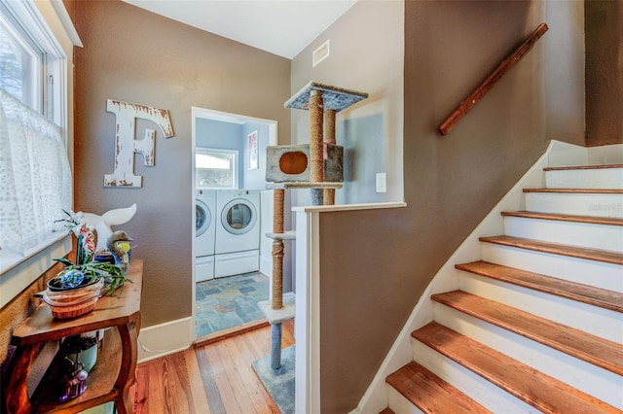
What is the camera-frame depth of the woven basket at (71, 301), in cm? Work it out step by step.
Opposite edges: (39, 294), (103, 286)
True size across the line of sight ≈ 22.4 cm
Size in pixels = √((103 − 39)² + (294 − 286)²) = 64 px
Focal length ≈ 250 px
Distance from the camera = focal length × true size ÷ size in pixels = 250 × 22.4 ÷ 64 = 87.5 cm
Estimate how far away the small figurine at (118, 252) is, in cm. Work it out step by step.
Opposite edges: (115, 231), (125, 274)
True size across the line of sight ≈ 24.5 cm
Size in pixels = √((125 − 115)² + (274 − 231)²) = 44 px
Distance from the camera = focal length × true size ÷ size in pixels = 250 × 24.5 ÷ 44 = 139.2 cm
